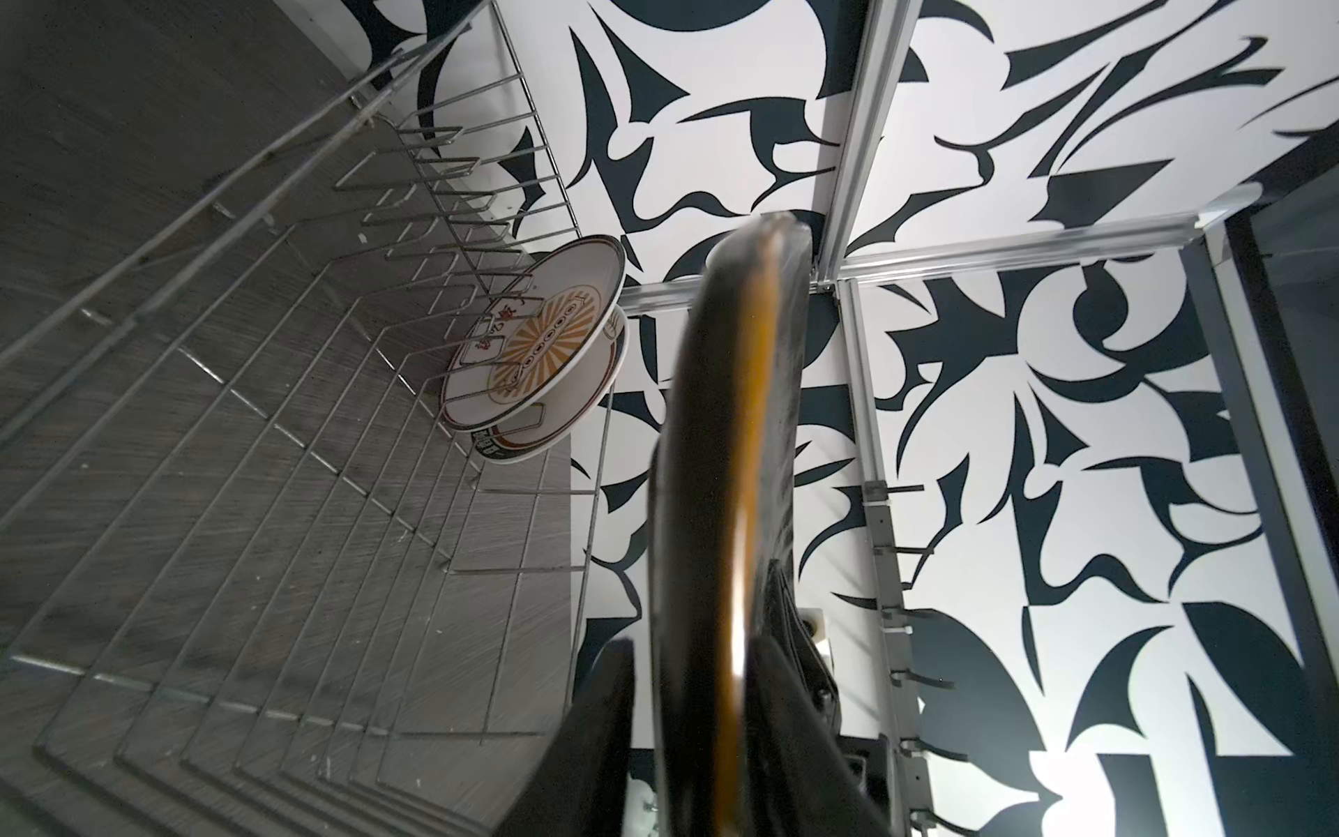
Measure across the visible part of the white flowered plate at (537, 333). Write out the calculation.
Actual size ~ 20.3 cm
Edges: (444, 423), (621, 246)
Size in the image = sqrt((621 - 444)**2 + (423 - 246)**2) = 250 px
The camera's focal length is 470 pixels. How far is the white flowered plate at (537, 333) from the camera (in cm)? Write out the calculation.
Depth = focal length * actual size / size in the image = 470 * 20.3 / 250 = 38.2 cm
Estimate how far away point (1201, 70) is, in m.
0.433
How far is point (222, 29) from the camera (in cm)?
26.1
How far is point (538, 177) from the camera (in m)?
0.522
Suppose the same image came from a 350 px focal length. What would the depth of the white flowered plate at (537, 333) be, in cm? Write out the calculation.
Depth = focal length * actual size / size in the image = 350 * 20.3 / 250 = 28.4 cm
